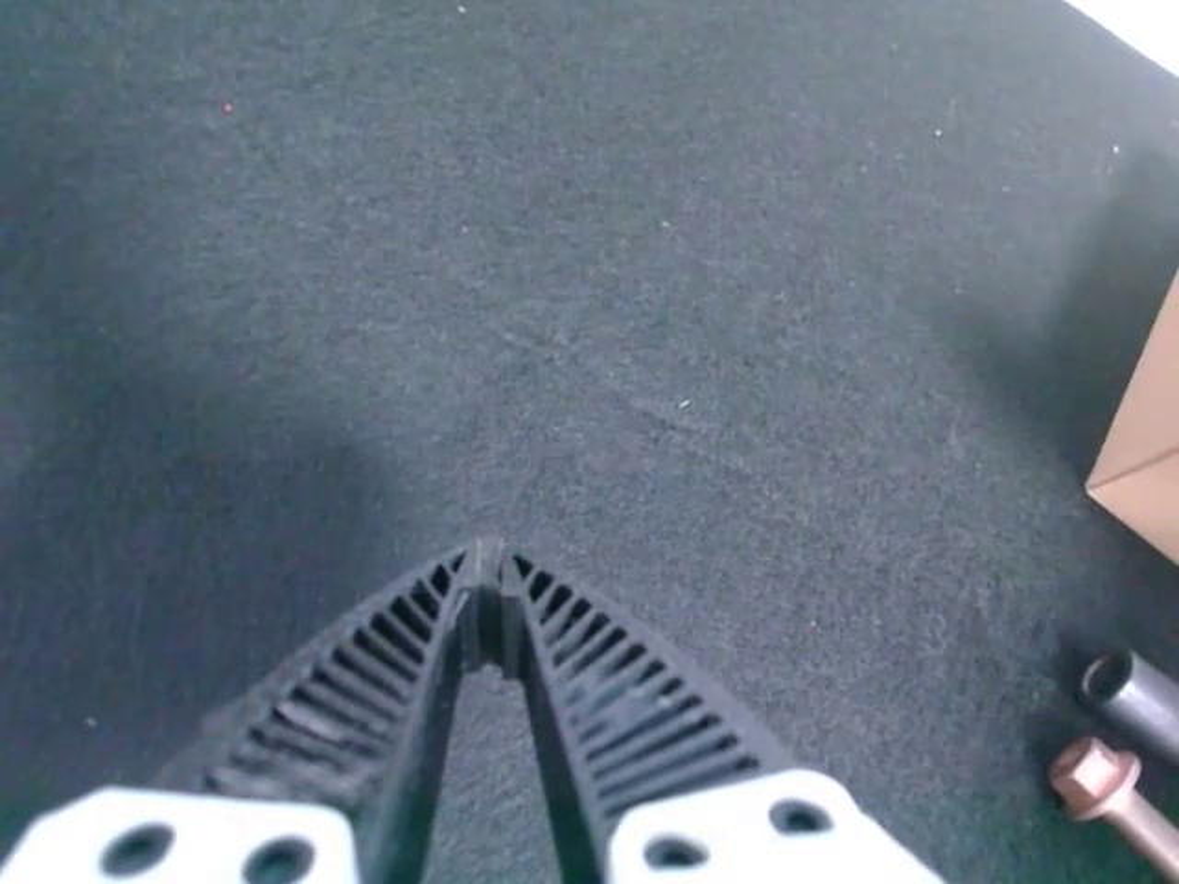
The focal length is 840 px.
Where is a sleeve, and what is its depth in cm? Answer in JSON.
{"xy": [1128, 697], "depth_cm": 19.0}
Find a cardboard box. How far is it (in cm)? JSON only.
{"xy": [1143, 463], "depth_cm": 21.7}
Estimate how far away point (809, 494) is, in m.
0.208
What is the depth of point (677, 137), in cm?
24.9
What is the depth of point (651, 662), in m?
0.100
